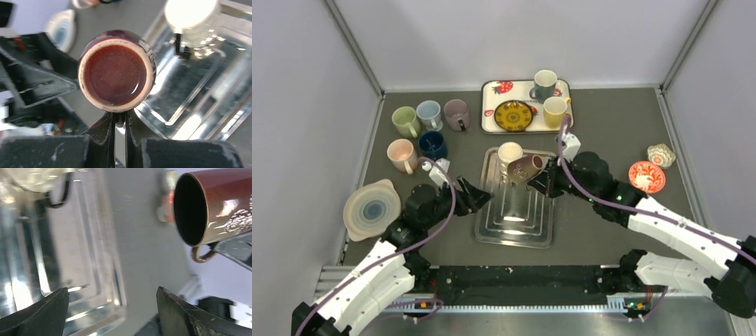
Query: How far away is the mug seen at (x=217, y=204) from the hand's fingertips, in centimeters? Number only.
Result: 10.6
